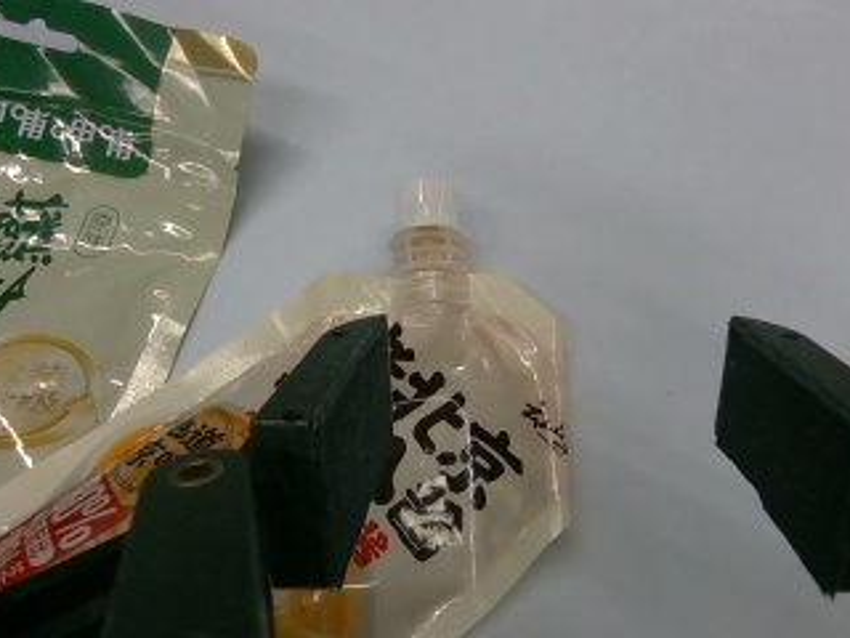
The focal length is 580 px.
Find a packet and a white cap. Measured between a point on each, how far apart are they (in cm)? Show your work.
Packet: pixel (99, 97), depth ≈ 17.2 cm
White cap: pixel (426, 208), depth ≈ 18.4 cm
Offset across the image ≈ 10.2 cm
Depth offset = 18.4 − 17.2 = 1.2 cm
Straight-line distance = √(offset across the image² + depth offset²) = √(10.2² + 1.2²) = 10.3 cm
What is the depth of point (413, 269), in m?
0.17
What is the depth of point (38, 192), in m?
0.17
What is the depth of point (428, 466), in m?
0.14
